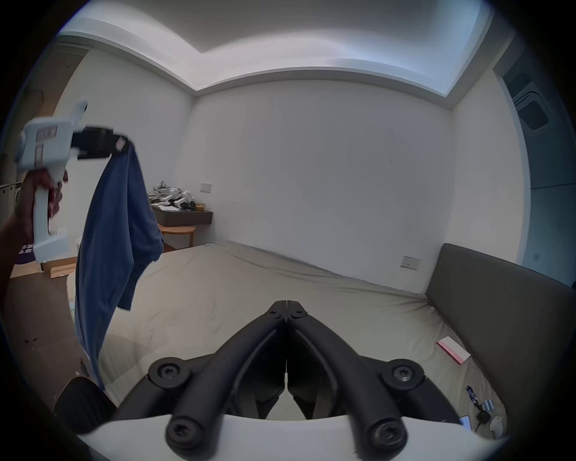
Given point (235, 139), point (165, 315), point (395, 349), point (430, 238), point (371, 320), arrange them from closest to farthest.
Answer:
point (165, 315) < point (395, 349) < point (371, 320) < point (430, 238) < point (235, 139)

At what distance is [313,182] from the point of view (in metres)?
1.41

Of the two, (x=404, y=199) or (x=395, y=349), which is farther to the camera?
(x=404, y=199)

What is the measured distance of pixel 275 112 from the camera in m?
1.46

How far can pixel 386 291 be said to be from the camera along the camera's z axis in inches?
45.56

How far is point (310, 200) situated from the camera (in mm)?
1433

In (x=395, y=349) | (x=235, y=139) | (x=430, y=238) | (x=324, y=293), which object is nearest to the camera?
(x=395, y=349)

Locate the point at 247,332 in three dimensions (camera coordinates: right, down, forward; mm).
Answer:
(-20, 50, 74)

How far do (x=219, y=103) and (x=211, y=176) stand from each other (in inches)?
39.82

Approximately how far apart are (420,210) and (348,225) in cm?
65.3

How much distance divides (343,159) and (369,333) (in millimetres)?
1282

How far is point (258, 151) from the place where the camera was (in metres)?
1.55

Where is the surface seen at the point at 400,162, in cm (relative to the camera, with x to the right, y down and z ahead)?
(95.2, -57.7, 116.3)

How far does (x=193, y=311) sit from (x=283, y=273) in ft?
2.32

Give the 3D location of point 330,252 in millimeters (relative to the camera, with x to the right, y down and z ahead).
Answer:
(363, 187, 1411)

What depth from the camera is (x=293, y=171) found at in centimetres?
145.8

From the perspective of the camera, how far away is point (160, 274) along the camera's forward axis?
739 millimetres

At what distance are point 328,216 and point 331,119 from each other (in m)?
0.90

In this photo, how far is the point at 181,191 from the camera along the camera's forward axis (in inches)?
73.38

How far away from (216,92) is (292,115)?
1.29 metres

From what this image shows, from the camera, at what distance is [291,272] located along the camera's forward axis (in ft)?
4.08

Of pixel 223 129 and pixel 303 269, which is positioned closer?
pixel 303 269

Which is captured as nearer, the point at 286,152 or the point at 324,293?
the point at 324,293
